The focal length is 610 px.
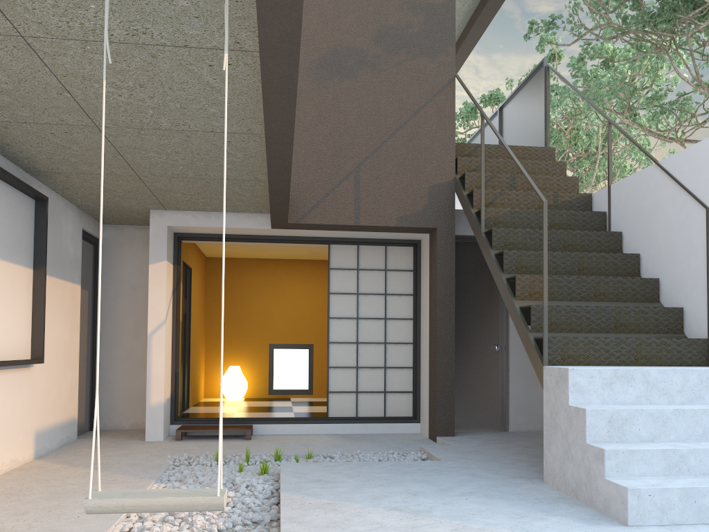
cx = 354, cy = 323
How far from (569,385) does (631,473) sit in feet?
1.95

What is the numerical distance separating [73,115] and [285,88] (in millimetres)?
1470

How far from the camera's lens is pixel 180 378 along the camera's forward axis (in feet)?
22.0

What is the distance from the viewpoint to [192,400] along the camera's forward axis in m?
7.65

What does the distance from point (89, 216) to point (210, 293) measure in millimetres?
2969

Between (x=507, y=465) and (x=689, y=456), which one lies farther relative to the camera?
(x=507, y=465)

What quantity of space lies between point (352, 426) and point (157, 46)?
14.5 feet

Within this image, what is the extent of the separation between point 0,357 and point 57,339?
3.68 feet

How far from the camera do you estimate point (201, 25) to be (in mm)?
2447

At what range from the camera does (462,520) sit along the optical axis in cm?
299

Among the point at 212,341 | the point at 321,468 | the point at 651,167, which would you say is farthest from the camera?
the point at 212,341

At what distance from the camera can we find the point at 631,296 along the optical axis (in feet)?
14.7

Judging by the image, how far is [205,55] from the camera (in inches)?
106

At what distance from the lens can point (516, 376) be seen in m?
6.19

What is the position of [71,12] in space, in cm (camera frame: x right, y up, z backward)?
(-109, 120, -236)

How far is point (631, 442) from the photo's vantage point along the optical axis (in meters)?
3.33

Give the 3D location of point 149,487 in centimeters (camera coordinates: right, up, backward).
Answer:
(-131, -105, -393)

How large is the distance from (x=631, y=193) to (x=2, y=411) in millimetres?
4998

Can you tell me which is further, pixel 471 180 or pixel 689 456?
pixel 471 180

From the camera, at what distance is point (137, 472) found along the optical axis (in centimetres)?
432

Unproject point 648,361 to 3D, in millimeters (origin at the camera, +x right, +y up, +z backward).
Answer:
(1900, -242, -3951)

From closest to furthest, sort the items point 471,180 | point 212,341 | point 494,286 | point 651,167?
point 651,167
point 471,180
point 494,286
point 212,341
